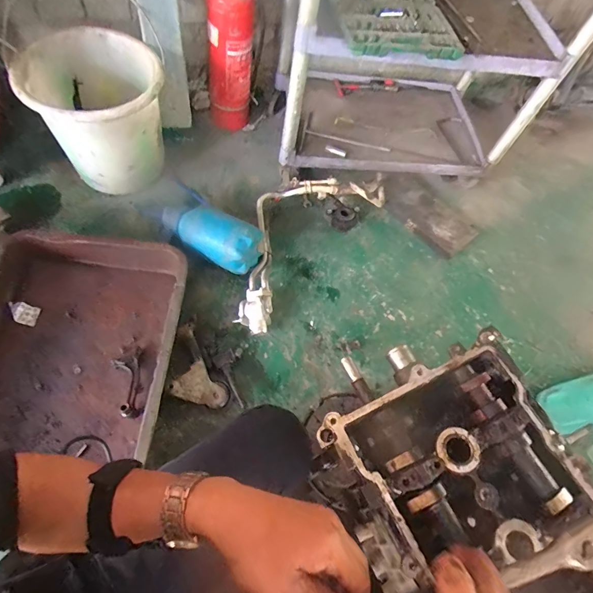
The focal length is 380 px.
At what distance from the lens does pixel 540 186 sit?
1.544m

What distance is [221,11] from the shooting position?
100.7 centimetres

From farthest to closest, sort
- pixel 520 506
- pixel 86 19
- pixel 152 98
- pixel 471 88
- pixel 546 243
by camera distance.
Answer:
pixel 471 88 → pixel 546 243 → pixel 86 19 → pixel 152 98 → pixel 520 506

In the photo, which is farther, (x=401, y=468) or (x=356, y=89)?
(x=356, y=89)

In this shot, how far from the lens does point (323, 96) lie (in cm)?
127.5

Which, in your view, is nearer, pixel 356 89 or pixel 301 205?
pixel 301 205

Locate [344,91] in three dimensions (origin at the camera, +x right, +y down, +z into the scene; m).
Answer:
(0.164, -0.699, 1.291)

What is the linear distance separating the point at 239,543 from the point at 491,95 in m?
1.906

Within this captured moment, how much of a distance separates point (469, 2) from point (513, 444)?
3.935 ft

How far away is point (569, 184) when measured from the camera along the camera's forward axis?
1.525 metres

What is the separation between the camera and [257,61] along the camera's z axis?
1176mm

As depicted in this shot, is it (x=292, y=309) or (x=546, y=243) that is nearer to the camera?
(x=292, y=309)

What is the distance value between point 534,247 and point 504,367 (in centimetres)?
105.4

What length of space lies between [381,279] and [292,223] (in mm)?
310

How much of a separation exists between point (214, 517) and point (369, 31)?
3.024 feet

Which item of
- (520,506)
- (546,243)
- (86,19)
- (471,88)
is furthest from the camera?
(471,88)

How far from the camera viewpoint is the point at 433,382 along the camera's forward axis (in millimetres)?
396

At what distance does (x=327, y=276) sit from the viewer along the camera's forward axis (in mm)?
1074

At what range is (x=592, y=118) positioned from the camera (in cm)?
168.4

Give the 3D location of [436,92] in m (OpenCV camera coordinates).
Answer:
(0.512, -0.745, 1.381)

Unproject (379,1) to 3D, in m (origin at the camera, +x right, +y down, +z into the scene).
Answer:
(0.195, -0.697, 0.892)

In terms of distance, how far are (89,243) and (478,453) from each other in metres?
0.912

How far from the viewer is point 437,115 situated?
129.3 cm
